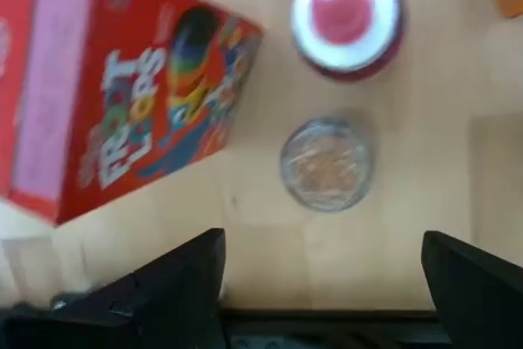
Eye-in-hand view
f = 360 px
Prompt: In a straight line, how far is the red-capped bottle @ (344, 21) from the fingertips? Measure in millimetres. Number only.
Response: 62

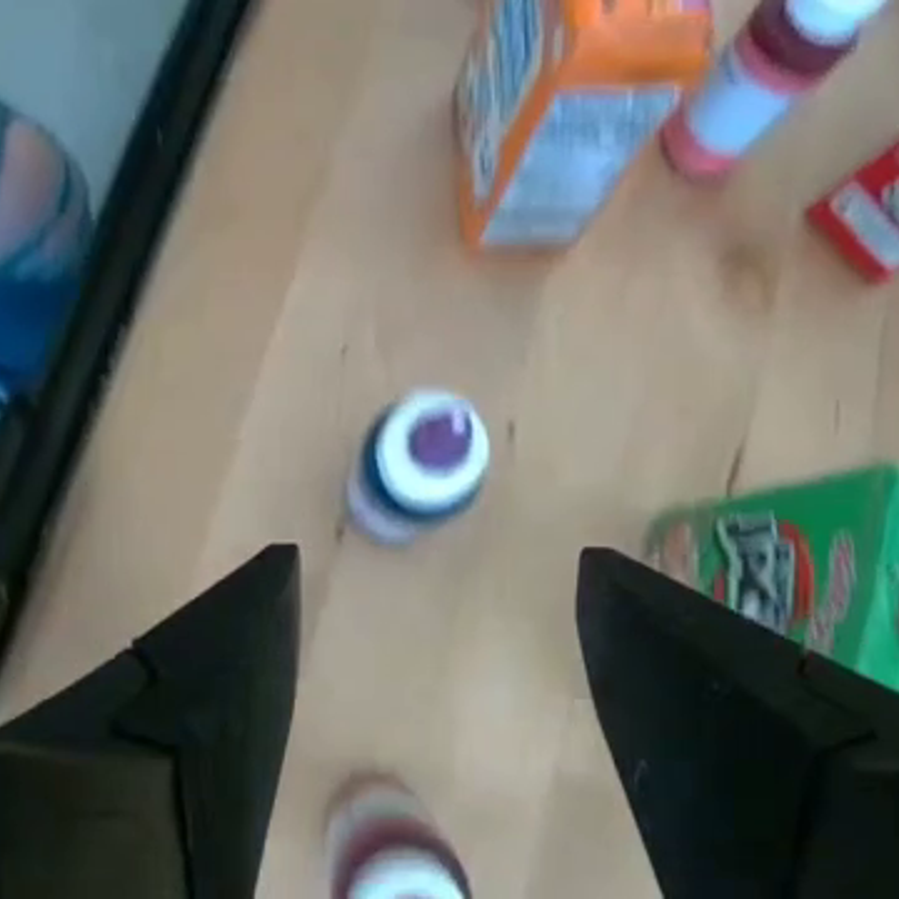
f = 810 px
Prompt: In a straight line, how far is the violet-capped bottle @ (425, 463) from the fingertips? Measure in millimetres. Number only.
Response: 92

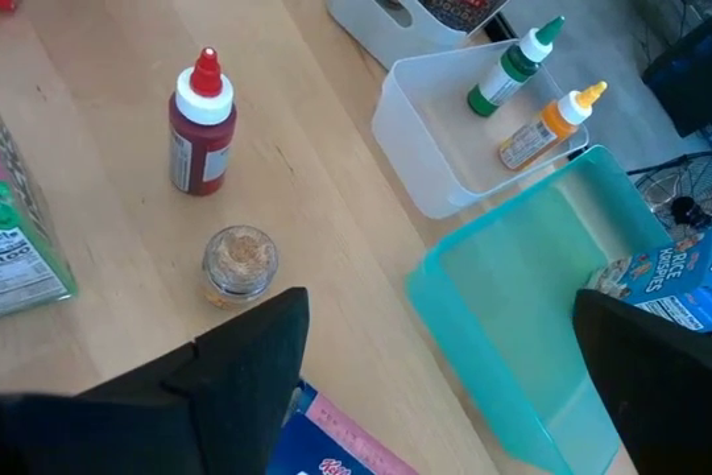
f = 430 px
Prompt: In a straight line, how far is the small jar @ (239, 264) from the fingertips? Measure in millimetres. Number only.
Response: 159

